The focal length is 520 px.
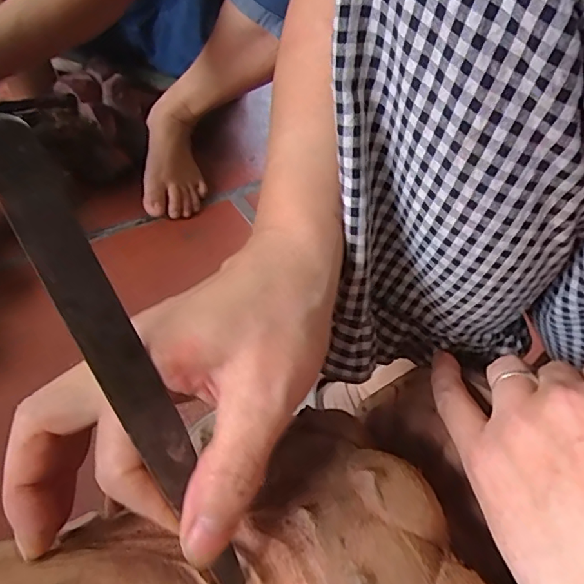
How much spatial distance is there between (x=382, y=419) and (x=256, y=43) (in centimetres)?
44.3

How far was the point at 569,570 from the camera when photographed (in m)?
0.175

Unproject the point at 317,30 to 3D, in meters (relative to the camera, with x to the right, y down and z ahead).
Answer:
(0.013, -0.130, 0.251)

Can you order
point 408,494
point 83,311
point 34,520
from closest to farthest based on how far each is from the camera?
point 83,311 → point 34,520 → point 408,494

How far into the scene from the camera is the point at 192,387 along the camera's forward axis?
7.09 inches

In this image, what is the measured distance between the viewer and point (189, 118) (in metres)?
0.643

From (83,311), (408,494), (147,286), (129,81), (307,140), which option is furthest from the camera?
(129,81)

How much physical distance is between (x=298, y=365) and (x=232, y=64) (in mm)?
510

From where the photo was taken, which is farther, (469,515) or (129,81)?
(129,81)

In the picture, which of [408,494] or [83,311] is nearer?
[83,311]

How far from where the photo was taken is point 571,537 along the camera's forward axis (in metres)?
0.179

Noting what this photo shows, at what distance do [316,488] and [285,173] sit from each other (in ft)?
0.429

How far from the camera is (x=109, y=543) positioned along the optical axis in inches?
7.77

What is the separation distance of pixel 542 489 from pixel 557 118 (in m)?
0.125

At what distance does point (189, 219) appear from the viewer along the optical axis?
0.633 metres

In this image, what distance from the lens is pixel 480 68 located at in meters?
0.157

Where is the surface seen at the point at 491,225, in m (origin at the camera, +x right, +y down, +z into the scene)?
(0.074, -0.025, 0.199)

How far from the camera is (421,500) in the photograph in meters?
0.204

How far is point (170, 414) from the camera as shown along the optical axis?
17.7 cm

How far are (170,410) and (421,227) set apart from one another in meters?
0.125

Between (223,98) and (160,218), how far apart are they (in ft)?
0.570

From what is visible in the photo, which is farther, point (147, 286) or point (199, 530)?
point (147, 286)

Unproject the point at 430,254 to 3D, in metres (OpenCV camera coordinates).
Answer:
(0.060, -0.017, 0.230)
